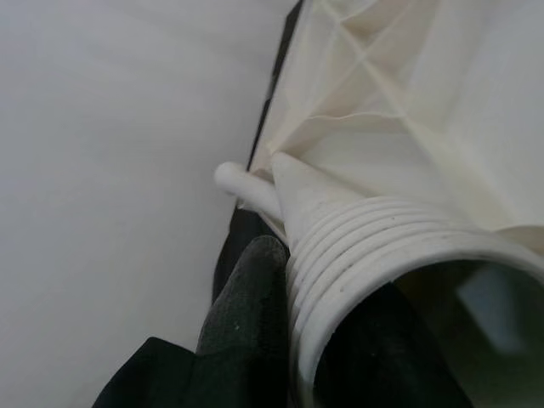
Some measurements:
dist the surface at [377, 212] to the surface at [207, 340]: 4 centimeters
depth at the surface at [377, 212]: 7 centimeters
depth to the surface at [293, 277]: 7 centimeters
